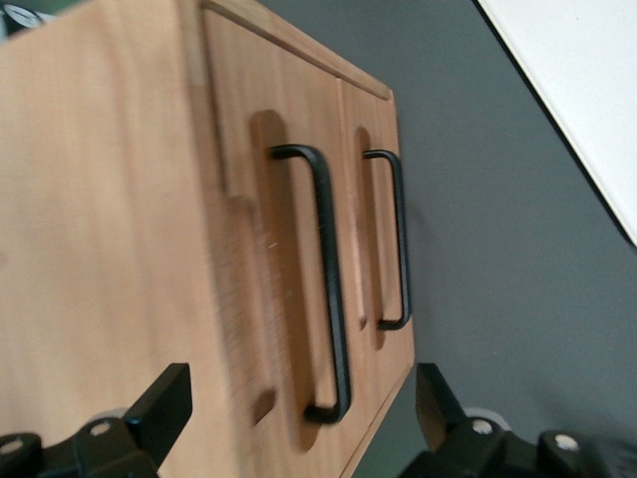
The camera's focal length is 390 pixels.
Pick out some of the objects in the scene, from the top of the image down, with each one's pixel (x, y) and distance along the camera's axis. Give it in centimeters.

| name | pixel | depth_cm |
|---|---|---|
| white board | [579, 56] | 36.2 |
| wooden cabinet | [192, 183] | 16.9 |

